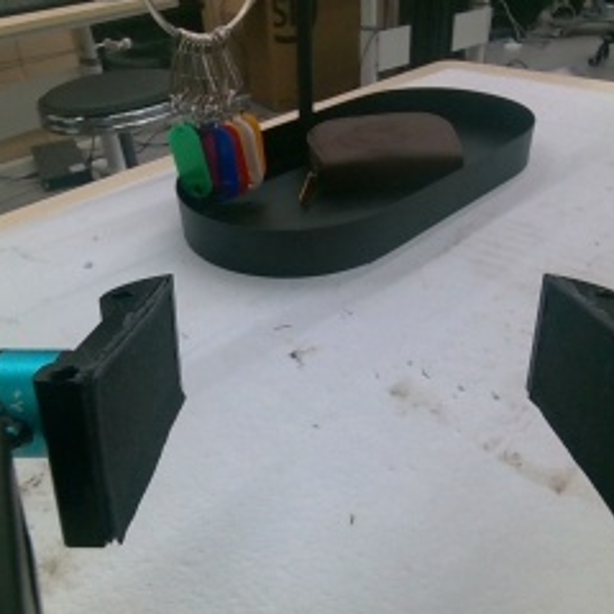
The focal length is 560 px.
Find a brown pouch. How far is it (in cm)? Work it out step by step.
Pixel: (385, 152)
Edges: (310, 162), (459, 140)
Size in pixels = √((459 − 310)² + (162 − 140)²) = 151 px
Actual size ≈ 10.8 cm
Depth = focal length × actual size / size in pixels = 560 × 10.8 / 151 = 40.1 cm
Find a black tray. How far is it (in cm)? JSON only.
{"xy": [264, 236], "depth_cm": 29.6}
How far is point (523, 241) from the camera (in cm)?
32.8
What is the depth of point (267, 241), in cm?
29.8
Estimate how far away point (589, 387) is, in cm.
9.1
